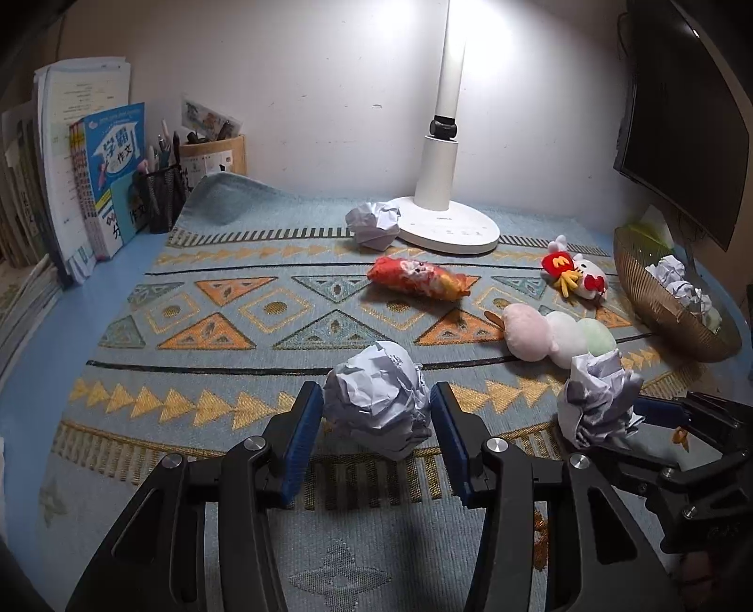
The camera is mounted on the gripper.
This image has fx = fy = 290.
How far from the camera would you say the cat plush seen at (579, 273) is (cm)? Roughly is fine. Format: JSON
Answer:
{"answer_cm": 25}
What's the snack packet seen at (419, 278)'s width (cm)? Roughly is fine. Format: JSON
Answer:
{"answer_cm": 3}
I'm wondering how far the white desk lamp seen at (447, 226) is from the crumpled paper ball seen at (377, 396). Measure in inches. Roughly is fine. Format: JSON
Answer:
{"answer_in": 11}
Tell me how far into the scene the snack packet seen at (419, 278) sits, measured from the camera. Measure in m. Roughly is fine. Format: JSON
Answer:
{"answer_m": 0.22}
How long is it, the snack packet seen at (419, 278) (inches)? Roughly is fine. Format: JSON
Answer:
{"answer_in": 3}
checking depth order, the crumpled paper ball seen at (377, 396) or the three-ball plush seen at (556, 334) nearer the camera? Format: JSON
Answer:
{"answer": "crumpled paper ball"}
